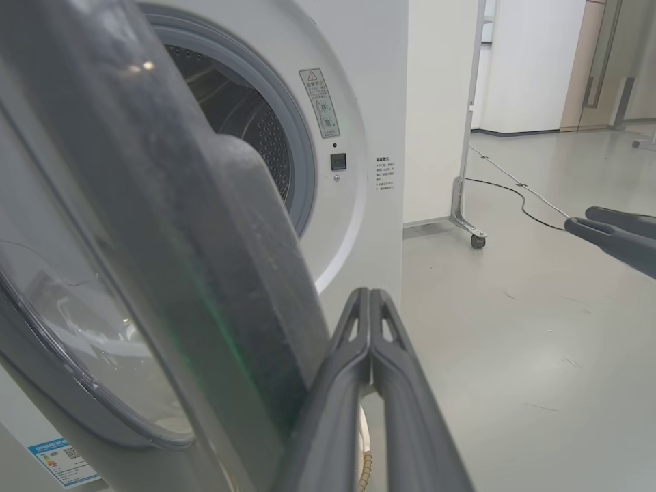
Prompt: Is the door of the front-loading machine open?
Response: Yes, the door of the machine is open.

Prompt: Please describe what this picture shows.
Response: The picture shows a white front-loading washer or dryer with its round door open, seen past grey gripper fingers, with a pale, shiny floor and a wheeled stand to the right.

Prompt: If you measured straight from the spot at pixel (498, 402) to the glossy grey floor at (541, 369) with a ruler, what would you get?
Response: 18.3 cm

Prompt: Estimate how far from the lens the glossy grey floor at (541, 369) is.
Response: 75.8 cm

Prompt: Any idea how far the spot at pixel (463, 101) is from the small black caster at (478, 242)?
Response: 49.7 cm

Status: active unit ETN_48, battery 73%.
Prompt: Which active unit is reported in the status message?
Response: The active unit reported is ETN_48.

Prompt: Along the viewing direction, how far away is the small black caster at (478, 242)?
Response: 119.9 cm

